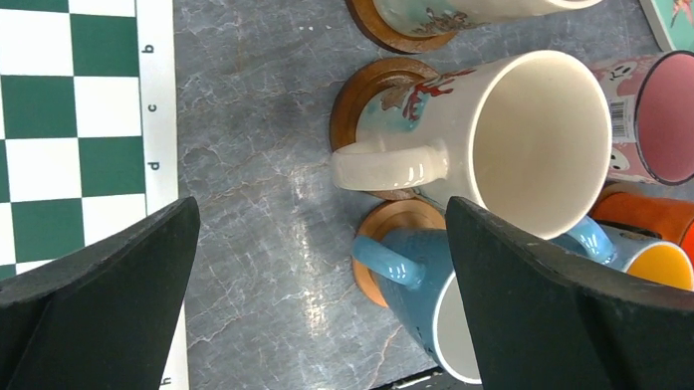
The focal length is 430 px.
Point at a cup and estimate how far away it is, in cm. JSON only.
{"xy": [664, 94], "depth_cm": 26.9}
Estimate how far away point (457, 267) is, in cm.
13.7
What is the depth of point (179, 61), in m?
0.279
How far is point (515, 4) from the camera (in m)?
0.209
